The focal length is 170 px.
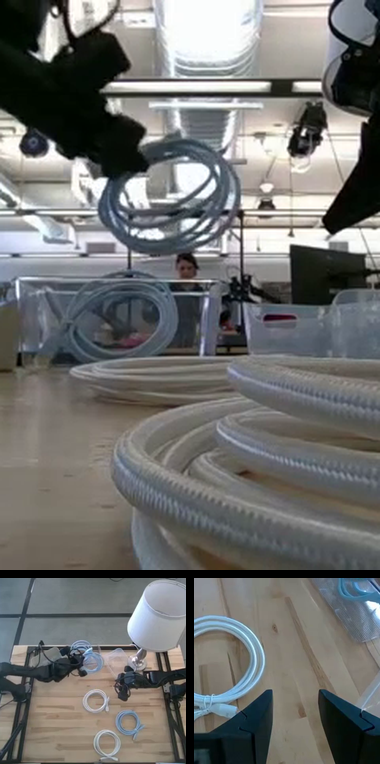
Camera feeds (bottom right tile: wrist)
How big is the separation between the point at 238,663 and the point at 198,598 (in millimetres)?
152

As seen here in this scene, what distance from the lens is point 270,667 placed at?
0.256 metres

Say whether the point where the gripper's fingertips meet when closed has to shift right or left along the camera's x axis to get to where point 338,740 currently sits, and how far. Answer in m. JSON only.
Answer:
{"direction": "right", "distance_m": 0.017}

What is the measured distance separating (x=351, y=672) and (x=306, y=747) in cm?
13.4

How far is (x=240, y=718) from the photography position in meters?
0.068

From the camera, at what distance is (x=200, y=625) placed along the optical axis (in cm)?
25.5

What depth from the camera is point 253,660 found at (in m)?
0.240

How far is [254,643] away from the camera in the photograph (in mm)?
250

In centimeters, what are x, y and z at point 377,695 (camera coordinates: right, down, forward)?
(13.6, 3.7, 25.7)

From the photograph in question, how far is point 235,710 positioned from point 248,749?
0.162 metres

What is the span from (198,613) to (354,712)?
29.8cm

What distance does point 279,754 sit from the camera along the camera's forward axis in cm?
20.8

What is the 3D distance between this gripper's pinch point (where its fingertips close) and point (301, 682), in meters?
0.143

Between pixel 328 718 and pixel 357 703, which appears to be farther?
pixel 357 703

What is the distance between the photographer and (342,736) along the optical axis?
81 mm

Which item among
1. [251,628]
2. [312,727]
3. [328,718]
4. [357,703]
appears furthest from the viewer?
[251,628]

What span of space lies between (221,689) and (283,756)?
12.0 cm

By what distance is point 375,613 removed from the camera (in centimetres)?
32.8

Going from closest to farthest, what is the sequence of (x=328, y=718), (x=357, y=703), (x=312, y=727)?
(x=328, y=718), (x=312, y=727), (x=357, y=703)

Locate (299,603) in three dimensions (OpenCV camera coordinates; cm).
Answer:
(2.3, -12.9, 31.8)

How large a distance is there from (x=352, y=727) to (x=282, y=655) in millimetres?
205

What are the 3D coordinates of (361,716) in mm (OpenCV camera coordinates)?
(32, 20, 72)

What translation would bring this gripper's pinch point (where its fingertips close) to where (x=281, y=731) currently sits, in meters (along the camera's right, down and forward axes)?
(-0.015, 0.061, 0.110)

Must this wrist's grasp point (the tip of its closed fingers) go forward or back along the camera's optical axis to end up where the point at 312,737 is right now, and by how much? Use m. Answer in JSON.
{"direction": "forward", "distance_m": 0.111}

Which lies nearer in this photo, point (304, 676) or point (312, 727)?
point (312, 727)

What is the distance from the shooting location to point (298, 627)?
294 millimetres

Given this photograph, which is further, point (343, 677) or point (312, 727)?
point (343, 677)
